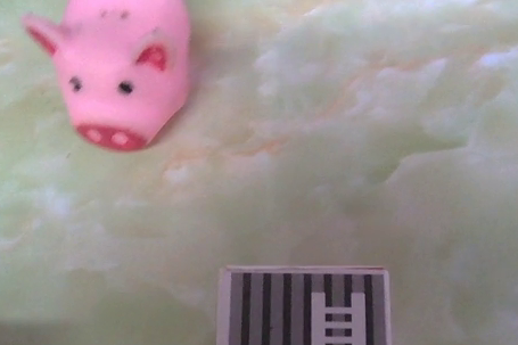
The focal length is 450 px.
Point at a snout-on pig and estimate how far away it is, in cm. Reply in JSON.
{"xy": [117, 47], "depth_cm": 9.9}
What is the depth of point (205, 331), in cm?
10.6
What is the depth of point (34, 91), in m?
0.124
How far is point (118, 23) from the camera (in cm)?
10.1
